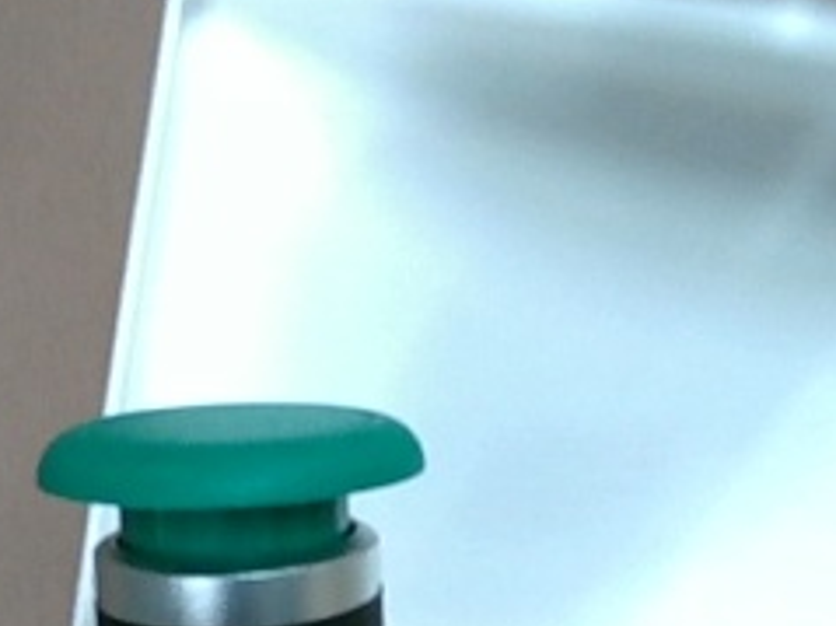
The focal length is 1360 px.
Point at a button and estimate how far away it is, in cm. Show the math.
Pixel: (232, 463)
Opposite edges: (43, 487), (379, 487)
Apparent size = 379 - 43 = 336 px
Actual size ≈ 3.3 cm
Depth = focal length · actual size / apparent size = 1360 · 3.3 / 336 = 13.4 cm
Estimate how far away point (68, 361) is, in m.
0.292
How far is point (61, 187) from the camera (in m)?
0.285
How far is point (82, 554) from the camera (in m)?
0.300
